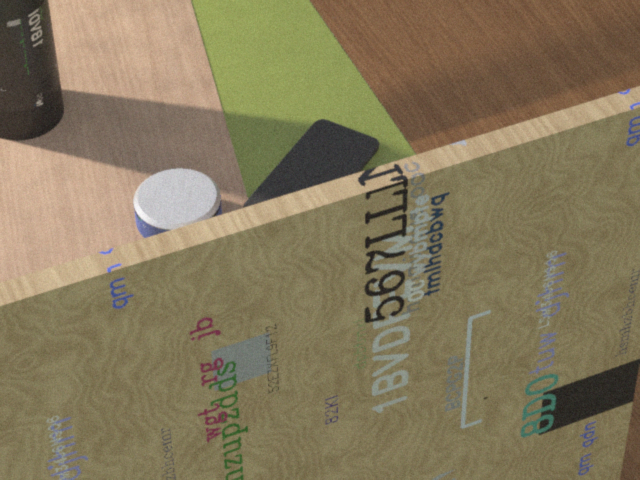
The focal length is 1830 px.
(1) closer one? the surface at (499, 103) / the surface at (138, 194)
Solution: The surface at (138, 194).
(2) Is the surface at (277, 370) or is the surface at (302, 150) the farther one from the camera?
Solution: The surface at (302, 150).
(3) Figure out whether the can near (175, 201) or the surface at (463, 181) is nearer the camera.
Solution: The surface at (463, 181).
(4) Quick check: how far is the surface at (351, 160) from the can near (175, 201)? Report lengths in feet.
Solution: ~0.6 ft.
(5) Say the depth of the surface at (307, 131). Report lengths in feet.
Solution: ~6.2 ft.
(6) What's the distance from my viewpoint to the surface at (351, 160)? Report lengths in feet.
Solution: ~6.1 ft.
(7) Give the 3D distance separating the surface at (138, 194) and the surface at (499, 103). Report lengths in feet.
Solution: ~4.0 ft.
